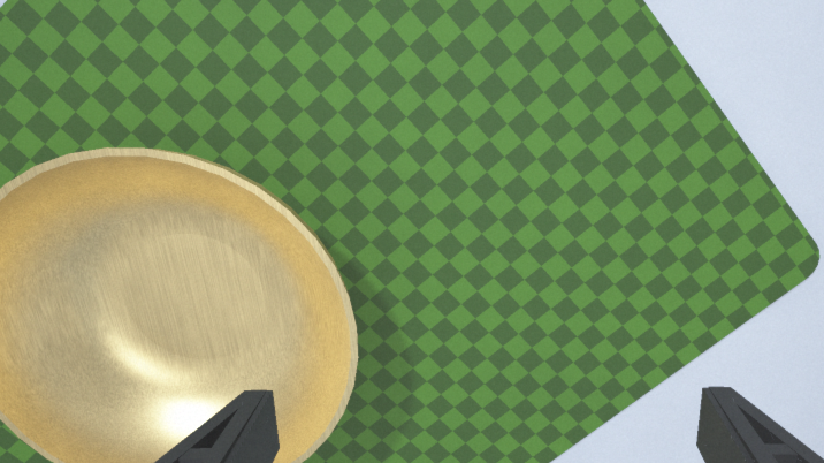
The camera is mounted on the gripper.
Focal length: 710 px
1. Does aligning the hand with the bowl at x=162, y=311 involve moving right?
No
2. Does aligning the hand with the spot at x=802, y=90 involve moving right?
Yes
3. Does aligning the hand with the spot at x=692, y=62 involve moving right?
Yes
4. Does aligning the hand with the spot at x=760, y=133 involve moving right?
Yes
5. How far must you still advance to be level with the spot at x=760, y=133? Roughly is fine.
7 inches
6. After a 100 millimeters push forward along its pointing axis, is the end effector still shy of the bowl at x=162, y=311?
Yes
